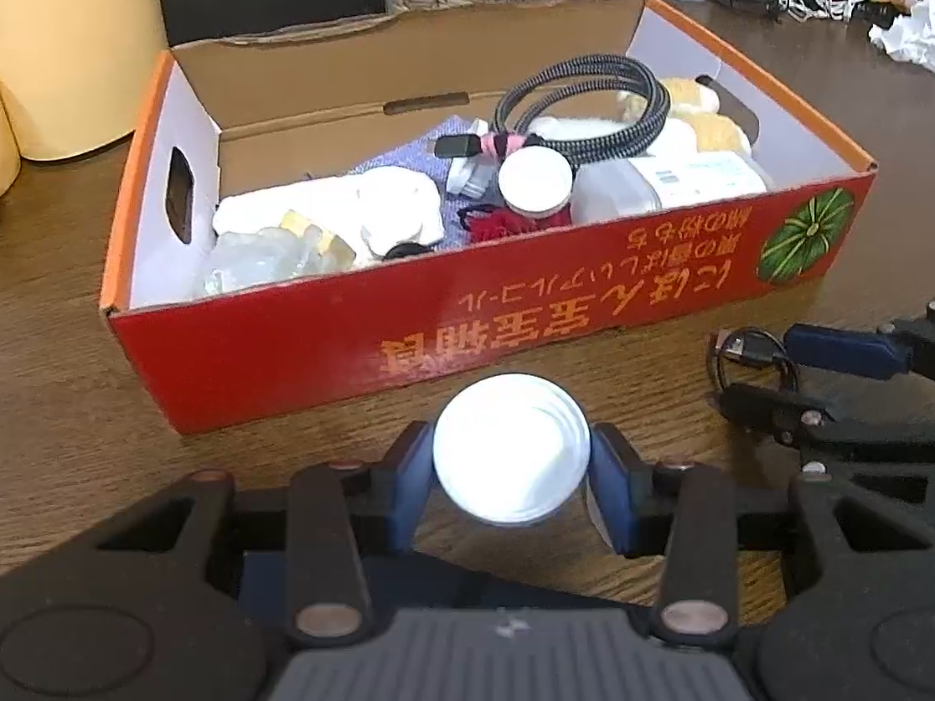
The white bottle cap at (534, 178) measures 31 millimeters across.
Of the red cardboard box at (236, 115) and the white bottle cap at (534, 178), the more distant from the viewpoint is the red cardboard box.
